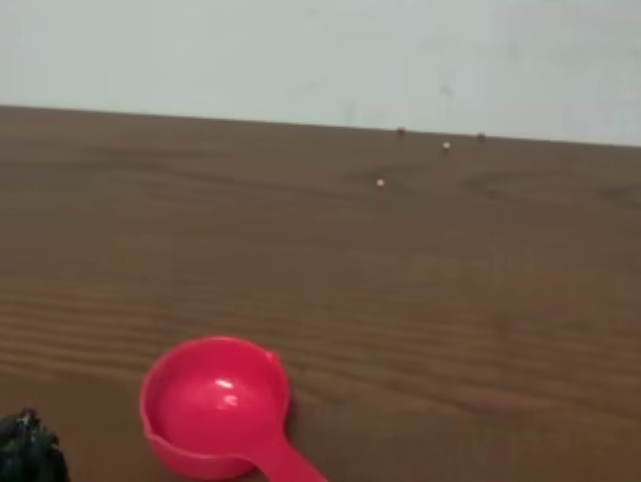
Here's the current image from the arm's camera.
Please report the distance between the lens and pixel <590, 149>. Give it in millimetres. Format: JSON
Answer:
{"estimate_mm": 572}
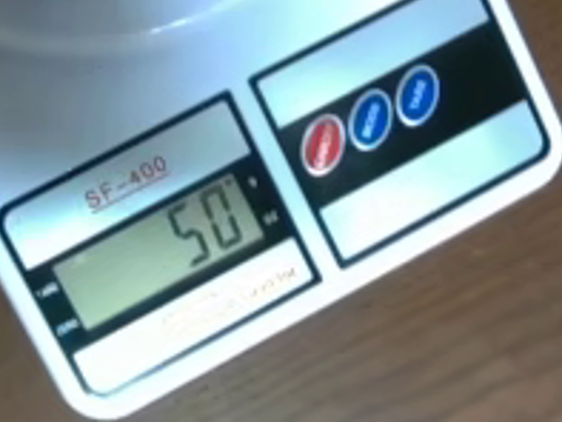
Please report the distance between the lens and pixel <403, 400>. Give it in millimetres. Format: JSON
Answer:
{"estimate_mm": 264}
